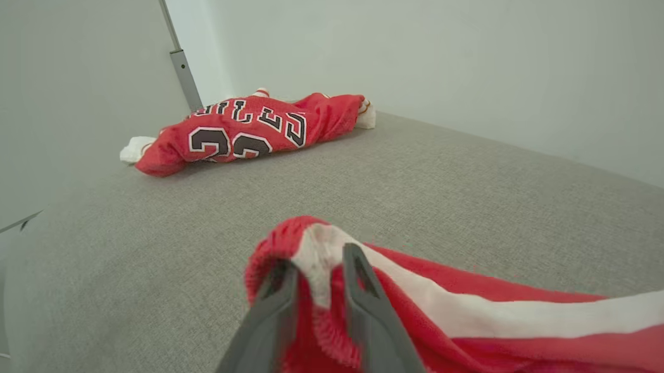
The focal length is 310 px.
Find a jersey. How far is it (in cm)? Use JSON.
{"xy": [248, 127], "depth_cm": 32.0}
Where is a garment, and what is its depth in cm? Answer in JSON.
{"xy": [566, 370], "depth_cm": 14.0}
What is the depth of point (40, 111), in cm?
78.7
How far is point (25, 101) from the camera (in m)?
0.759
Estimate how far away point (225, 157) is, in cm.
33.7
